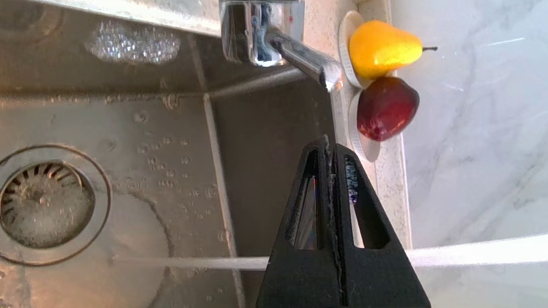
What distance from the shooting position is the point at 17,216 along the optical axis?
0.34m

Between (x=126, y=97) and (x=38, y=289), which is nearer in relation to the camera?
(x=38, y=289)

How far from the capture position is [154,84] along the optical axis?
1.377 feet

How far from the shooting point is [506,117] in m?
0.43

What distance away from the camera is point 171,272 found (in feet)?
1.51

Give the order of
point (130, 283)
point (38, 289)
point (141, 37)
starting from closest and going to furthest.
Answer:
point (141, 37) → point (38, 289) → point (130, 283)

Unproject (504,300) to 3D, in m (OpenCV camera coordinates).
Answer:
(0.339, 0.216, 0.462)

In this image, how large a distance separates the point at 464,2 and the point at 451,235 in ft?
1.10

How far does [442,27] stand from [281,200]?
341mm

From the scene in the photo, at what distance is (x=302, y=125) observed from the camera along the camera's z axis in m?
0.46

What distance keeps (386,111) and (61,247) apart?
410 millimetres

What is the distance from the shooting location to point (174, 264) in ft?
1.53

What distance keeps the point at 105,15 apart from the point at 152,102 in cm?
28.5

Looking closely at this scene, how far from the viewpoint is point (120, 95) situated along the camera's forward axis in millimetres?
427

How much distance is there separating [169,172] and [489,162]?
45.1cm

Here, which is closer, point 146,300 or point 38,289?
point 38,289

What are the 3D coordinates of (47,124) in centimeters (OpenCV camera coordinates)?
(-23.9, -3.1, 36.8)

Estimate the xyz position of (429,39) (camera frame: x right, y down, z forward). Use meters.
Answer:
(0.227, -0.166, 0.476)

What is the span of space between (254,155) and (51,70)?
0.916ft

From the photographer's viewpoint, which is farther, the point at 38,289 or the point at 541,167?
the point at 541,167

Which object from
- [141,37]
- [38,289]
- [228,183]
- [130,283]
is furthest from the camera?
[228,183]

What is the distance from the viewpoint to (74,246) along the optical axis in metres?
0.38

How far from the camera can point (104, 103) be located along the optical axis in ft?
1.36
